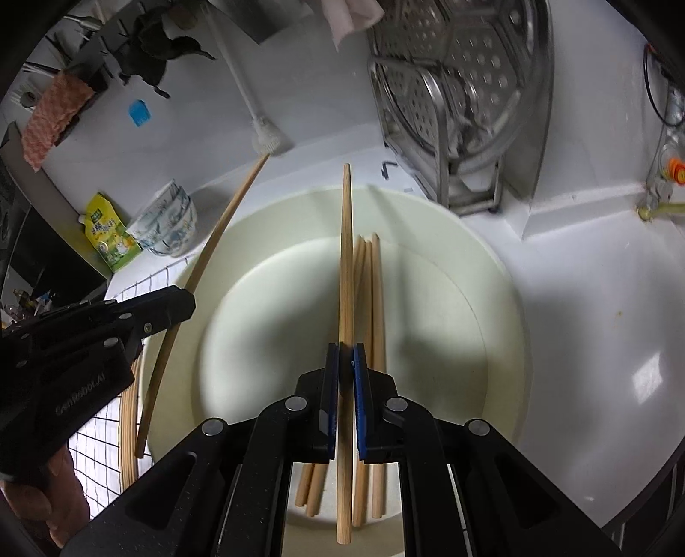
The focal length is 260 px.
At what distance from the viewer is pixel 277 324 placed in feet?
0.762

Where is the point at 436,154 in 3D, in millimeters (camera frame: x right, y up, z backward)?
(85, 127, -208)

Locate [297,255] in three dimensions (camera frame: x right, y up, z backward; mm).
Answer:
(-48, 38, -270)

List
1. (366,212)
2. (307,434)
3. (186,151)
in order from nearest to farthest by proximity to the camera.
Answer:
1. (307,434)
2. (366,212)
3. (186,151)

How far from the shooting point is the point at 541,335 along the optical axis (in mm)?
183

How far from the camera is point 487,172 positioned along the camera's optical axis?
0.178 m

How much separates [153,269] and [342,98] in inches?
17.50

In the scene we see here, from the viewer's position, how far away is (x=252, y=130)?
351mm

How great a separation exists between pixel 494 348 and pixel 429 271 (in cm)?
8.9

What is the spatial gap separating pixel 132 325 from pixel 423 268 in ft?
0.708

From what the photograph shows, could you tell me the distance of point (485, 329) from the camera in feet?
0.563

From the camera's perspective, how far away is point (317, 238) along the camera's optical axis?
0.270m

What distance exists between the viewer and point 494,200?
0.252 meters

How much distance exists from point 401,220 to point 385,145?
0.860 feet

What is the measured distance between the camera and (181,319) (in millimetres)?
130

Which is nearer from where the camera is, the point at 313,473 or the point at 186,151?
the point at 313,473

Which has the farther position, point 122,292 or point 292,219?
point 122,292

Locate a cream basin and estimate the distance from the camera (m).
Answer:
(492, 309), 0.160 m
